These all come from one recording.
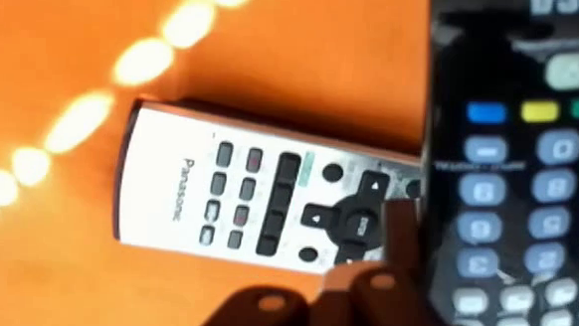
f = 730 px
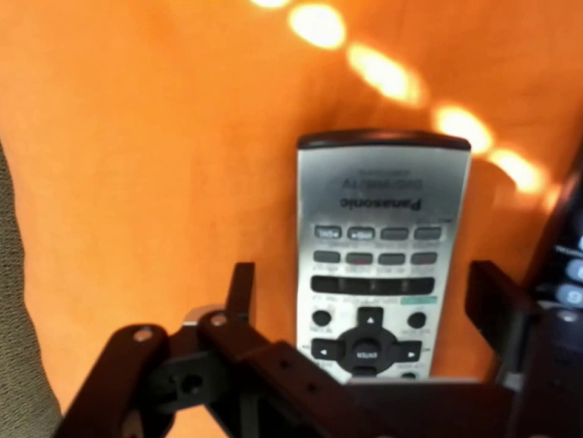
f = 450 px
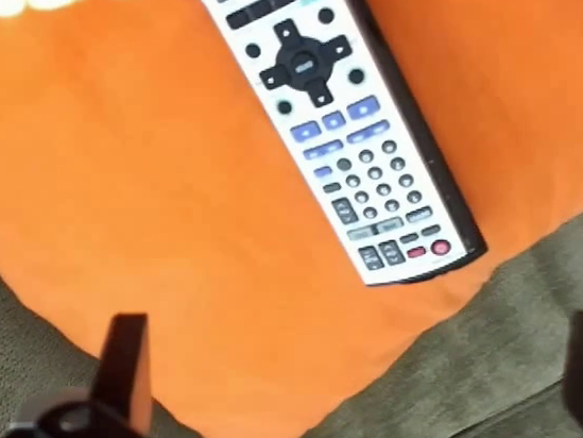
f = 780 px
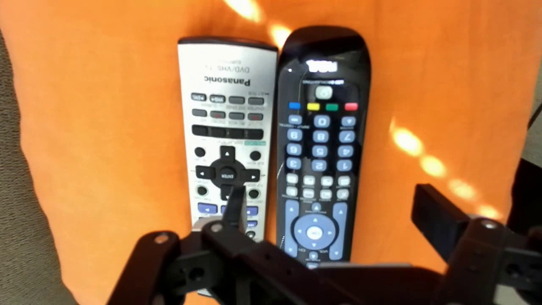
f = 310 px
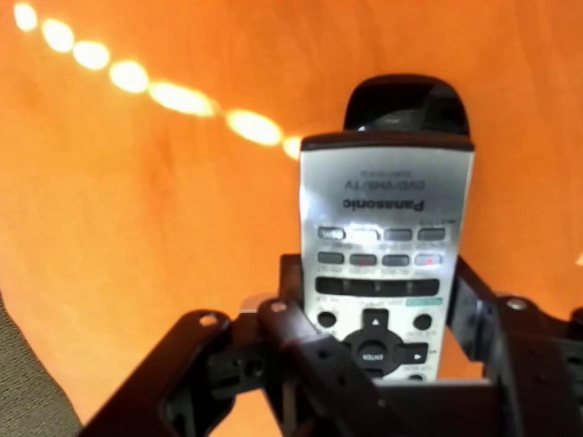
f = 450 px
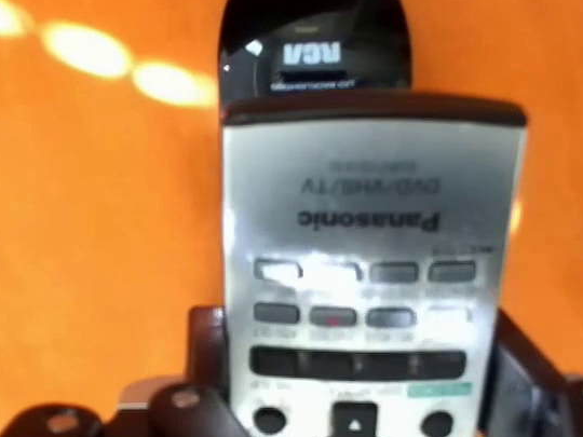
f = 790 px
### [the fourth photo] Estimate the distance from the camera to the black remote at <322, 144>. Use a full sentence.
The camera is separated from the black remote at <322, 144> by 0.17 metres.

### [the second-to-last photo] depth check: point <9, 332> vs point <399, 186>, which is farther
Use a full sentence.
Of point <9, 332> and point <399, 186>, the camera is farther from point <9, 332>.

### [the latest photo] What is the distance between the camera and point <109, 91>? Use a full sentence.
The estimated depth of point <109, 91> from the camera is 0.21 metres.

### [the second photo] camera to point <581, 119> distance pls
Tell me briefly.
The depth of point <581, 119> is 0.14 metres.

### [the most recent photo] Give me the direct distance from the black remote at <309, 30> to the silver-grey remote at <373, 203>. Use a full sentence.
The distance of the black remote at <309, 30> from the silver-grey remote at <373, 203> is about 0.09 metres.

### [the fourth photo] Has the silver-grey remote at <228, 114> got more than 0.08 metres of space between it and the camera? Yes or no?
yes

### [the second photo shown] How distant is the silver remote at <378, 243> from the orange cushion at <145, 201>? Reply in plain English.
Straight-line distance, the orange cushion at <145, 201> to the silver remote at <378, 243>: 0.08 metres.

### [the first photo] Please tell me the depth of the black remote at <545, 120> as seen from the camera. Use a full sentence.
Seen from the camera, the black remote at <545, 120> lies at a depth of 0.13 metres.

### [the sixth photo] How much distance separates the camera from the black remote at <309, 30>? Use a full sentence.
The black remote at <309, 30> lies at roughly 0.21 metres from the camera.

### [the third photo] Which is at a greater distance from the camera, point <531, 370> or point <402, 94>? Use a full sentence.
Of point <531, 370> and point <402, 94>, the one sitting further away is point <531, 370>.

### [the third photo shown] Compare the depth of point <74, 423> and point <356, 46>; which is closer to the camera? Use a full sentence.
Between point <74, 423> and point <356, 46>, the one more in the foreground is point <74, 423>.

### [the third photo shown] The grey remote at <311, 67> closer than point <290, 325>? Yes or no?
yes

